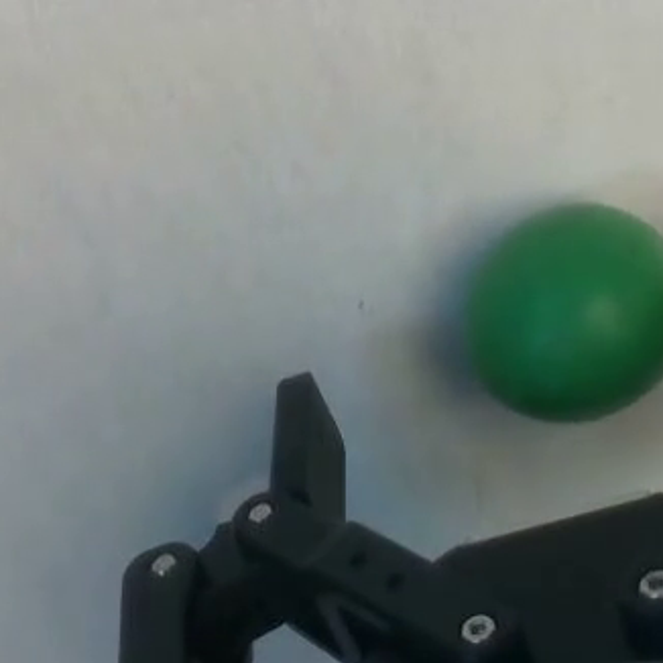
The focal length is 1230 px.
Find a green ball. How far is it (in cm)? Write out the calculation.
Position in the image: (578, 295)
Edge pixels: (576, 206), (576, 417)
Size in pixels = 417 − 206 = 211 px
True size ≈ 4.0 cm
Depth = focal length × true size ÷ size in pixels = 1230 × 4.0 ÷ 211 = 23.3 cm
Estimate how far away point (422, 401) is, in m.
0.284
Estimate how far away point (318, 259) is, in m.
0.264
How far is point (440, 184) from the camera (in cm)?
25.6
